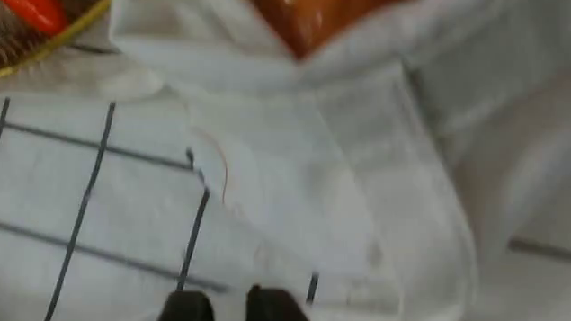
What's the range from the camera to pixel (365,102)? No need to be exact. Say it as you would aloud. two hundred thirteen millimetres
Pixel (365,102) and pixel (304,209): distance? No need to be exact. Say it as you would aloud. fifty-three millimetres
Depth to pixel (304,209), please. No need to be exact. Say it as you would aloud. two hundred fifty-four millimetres
